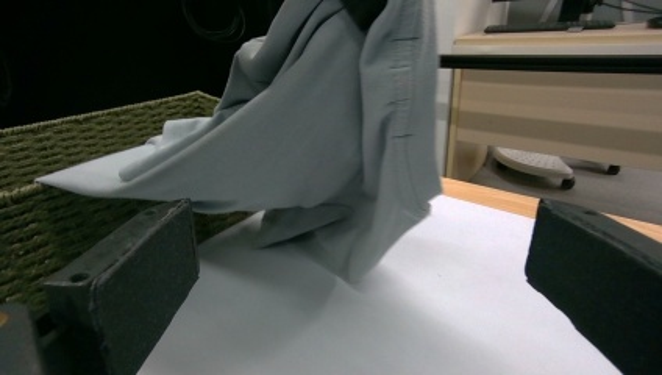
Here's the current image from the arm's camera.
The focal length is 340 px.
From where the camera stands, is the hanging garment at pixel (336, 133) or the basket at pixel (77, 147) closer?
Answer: hanging garment
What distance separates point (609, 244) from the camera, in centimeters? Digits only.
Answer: 6.9
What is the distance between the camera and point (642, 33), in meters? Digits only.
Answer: 1.025
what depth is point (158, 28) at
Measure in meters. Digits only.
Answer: 1.280
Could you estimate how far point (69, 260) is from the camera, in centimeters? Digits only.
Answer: 29.0
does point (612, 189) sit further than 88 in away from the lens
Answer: no
